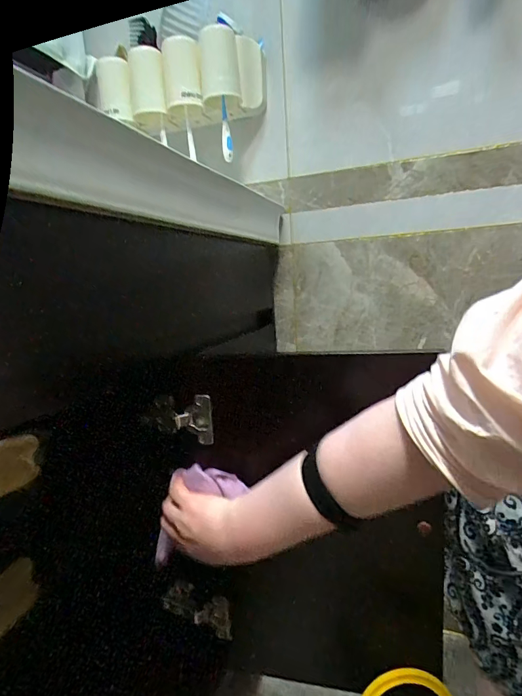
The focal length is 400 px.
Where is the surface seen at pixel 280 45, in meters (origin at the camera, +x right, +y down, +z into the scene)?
(0.038, -0.592, 0.791)

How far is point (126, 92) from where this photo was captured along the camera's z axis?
747 millimetres

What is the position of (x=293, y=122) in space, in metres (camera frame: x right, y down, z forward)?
(0.081, -0.563, 1.007)

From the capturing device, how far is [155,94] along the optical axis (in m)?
0.73

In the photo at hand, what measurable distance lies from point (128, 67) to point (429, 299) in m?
0.68

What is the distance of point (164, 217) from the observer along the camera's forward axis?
1.364 ft

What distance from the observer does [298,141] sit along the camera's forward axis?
106.3 cm

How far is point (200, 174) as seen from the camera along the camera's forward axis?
1.523 ft

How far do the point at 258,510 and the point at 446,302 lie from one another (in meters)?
0.51

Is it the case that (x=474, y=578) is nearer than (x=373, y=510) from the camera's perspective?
No

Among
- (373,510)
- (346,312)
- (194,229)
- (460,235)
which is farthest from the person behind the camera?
(346,312)

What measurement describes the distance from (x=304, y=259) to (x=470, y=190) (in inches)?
11.68

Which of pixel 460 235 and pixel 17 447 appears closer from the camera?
pixel 17 447

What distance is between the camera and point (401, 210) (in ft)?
2.36

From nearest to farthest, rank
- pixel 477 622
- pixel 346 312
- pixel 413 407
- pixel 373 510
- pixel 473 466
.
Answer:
1. pixel 473 466
2. pixel 413 407
3. pixel 373 510
4. pixel 477 622
5. pixel 346 312

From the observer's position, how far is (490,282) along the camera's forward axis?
2.200ft

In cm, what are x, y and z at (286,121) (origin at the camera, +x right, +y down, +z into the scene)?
(5.2, -45.5, 81.3)

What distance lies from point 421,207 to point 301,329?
0.31m

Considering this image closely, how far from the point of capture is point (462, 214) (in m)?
0.69

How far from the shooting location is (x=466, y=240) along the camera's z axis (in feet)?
2.19

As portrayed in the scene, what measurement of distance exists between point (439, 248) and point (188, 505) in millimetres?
570

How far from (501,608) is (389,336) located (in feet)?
1.40

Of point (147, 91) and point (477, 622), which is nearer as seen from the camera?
point (477, 622)
